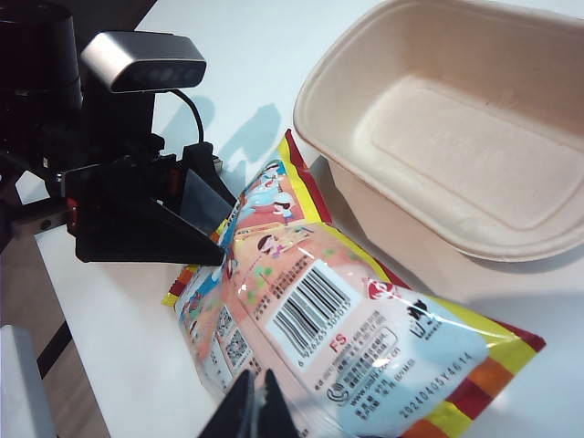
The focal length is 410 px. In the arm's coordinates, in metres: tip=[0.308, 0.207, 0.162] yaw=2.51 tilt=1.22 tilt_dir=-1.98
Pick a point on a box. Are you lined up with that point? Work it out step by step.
Box: pixel (511, 229)
Where the gripper would land, going straight down: (371, 422)
Gap right in the image ≈ 0.059 m
Gap up in the image ≈ 0.088 m
Image right, in the arm's axes = (cos(yaw), sin(yaw)) = (cos(2.51), sin(2.51)) = (-0.807, 0.590)
Image up, in the arm's axes = (-sin(yaw), cos(yaw)) = (-0.590, -0.807)
Move = gap right × image right + gap up × image up = 0.059 × (-0.807, 0.590) + 0.088 × (-0.590, -0.807) = (-0.100, -0.036) m
New position = tip + move = (0.308, 0.207) + (-0.100, -0.036) = (0.208, 0.171) m
Length of the move = √((-0.100)² + (-0.036)²) = 0.106 m
Lined up (within 0.02 m)? 0.106 ≥ 0.02, so no
